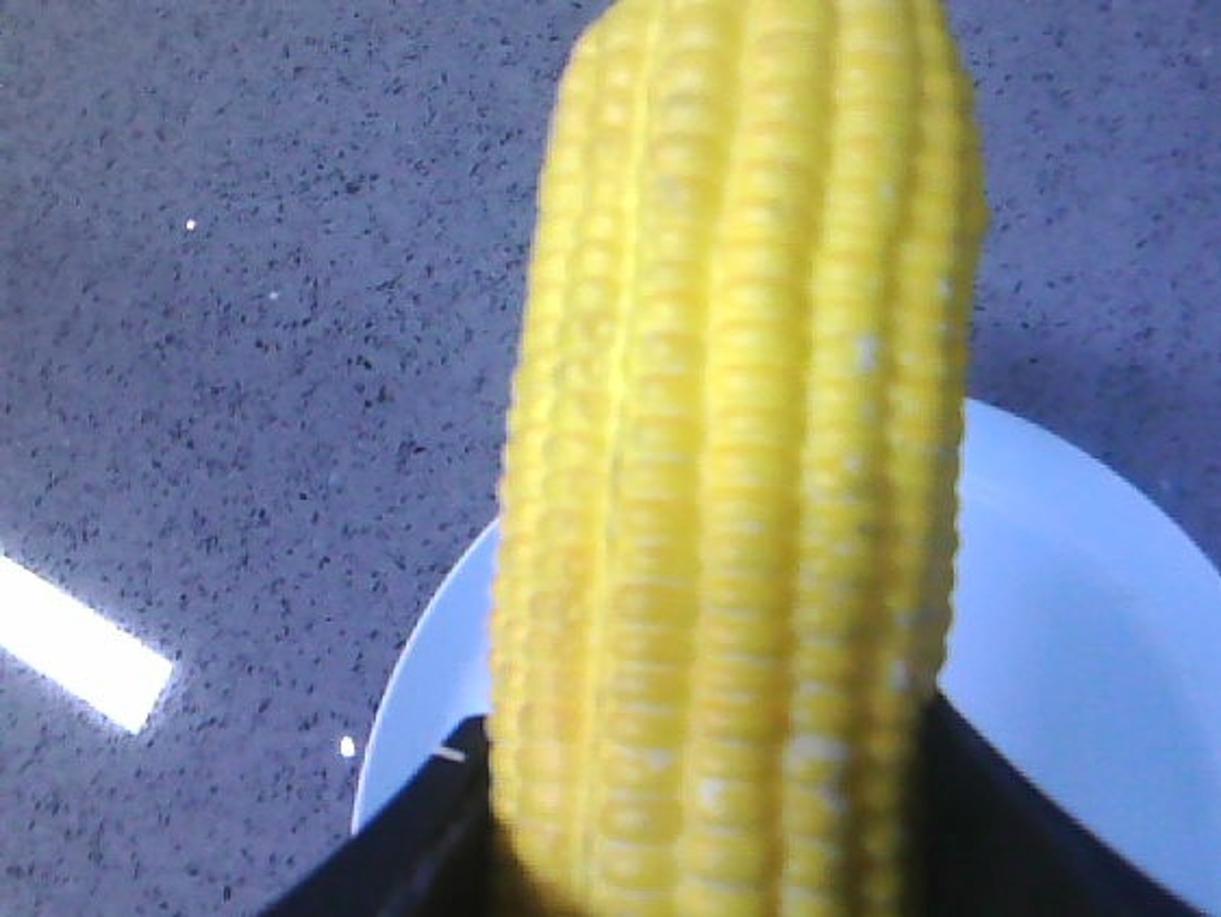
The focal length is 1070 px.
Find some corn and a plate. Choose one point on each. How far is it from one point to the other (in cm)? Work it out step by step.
Corn: at (722, 596), depth ≈ 8.6 cm
Plate: at (1109, 661), depth ≈ 21.6 cm
Difference in the image plane ≈ 8.5 cm
Depth difference = 21.6 - 8.6 = 13.0 cm
Distance = √(difference in the image plane² + depth difference²) = √(8.5² + 13.0²) = 15.5 cm
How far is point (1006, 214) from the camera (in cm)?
26.7
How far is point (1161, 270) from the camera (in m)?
0.251
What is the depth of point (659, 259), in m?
0.090
